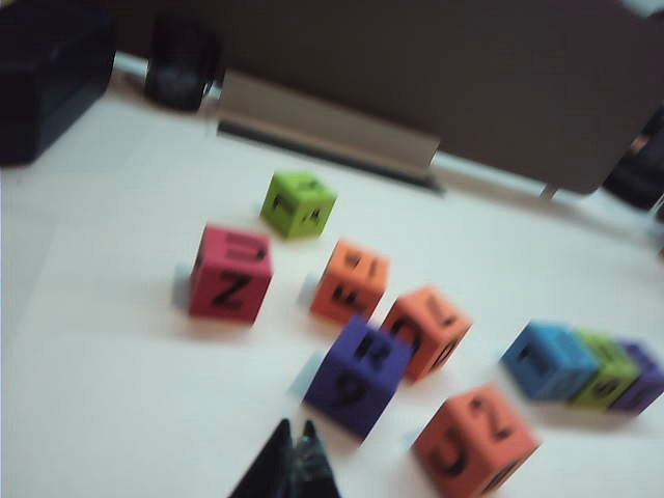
The orange block at (475,440): still ahead of the fingertips after they advance 30 cm in the direction they face? Answer in JSON.
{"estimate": false}
Find the left/right offset of the purple block at (360,372) relative to the tips of the gripper. In cm, please. Answer in JSON. Positive means right.
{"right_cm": 2.0}
Give me the in-plane correction for aiming the gripper at the orange block at (475,440). In cm, please. Answer in JSON. Count right and down as positive.
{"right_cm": 9.2, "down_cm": 16.8}
Looking at the gripper, is the carried block at (231,274) off to its left or its right? Answer in JSON.
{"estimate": "left"}
